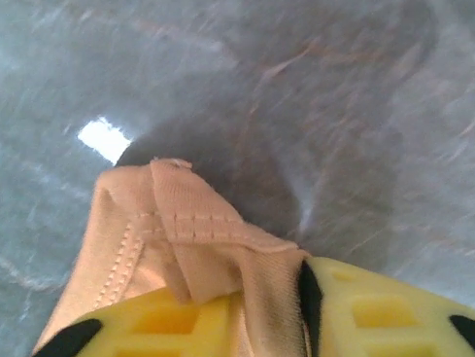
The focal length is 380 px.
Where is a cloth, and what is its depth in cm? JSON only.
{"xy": [160, 230], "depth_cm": 7.3}
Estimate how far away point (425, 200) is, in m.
0.085
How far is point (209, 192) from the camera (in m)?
0.080
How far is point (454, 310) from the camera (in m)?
0.061
